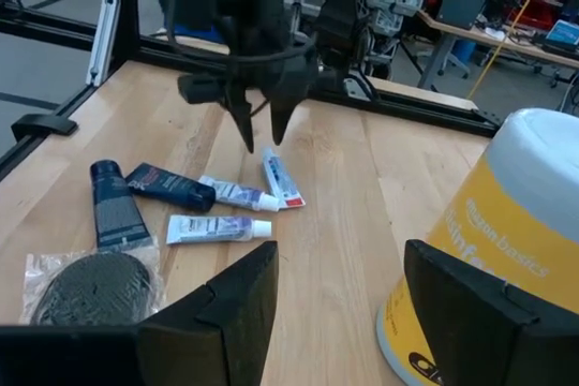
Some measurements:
Pick the white tube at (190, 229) as your reference: is the tall yellow canister to the left or to the right in the frame? right
to bring the tall yellow canister to the white tube, closer to camera or farther from camera? farther
Camera-relative depth: does the pale lid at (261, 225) move closer or farther to get to the tall yellow canister? closer
Is the pale lid found to the left or right of the tall yellow canister in this wrist-cam image? left
